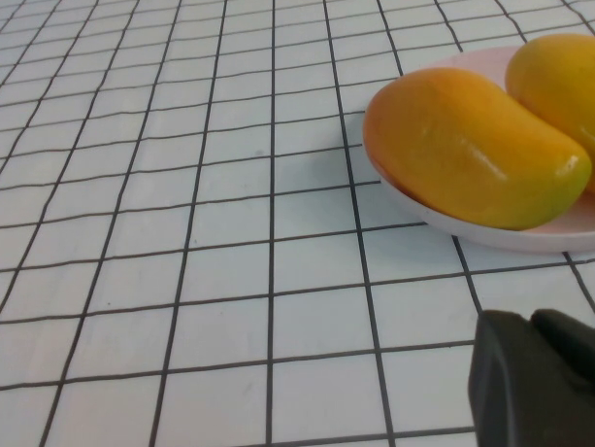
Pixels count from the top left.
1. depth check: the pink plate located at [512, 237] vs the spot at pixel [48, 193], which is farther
The spot at pixel [48, 193] sits farther back.
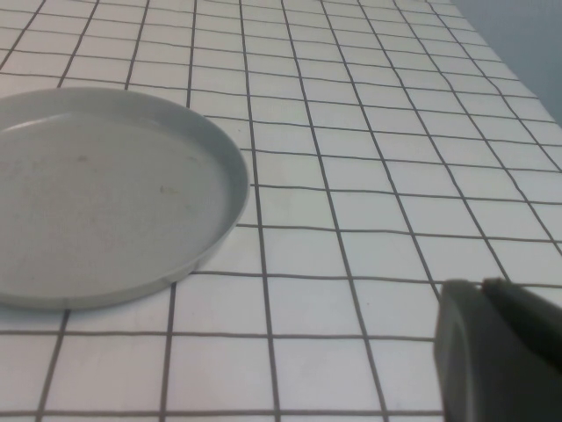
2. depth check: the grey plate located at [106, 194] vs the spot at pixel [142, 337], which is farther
The grey plate located at [106, 194] sits farther back.
